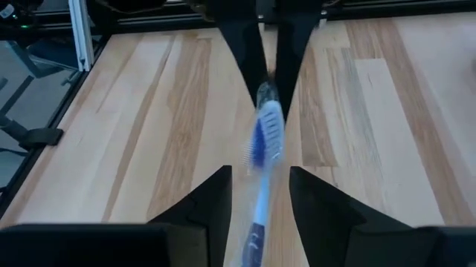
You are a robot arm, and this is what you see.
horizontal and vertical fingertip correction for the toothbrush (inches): 0.1 to the right / 0.5 up
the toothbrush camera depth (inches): 4.2
